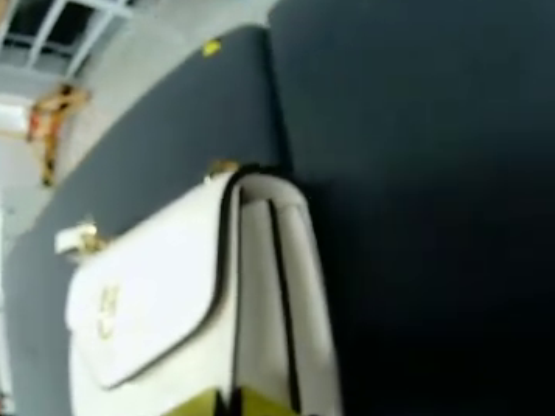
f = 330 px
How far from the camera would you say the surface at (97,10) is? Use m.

It's about 2.635 m away.

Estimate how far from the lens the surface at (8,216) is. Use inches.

The depth is 84.8 in.

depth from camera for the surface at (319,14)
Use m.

Depth: 0.182 m.

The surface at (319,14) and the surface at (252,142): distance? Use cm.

About 9.5 cm.

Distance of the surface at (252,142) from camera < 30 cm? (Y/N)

Y

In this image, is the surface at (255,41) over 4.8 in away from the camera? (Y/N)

Y

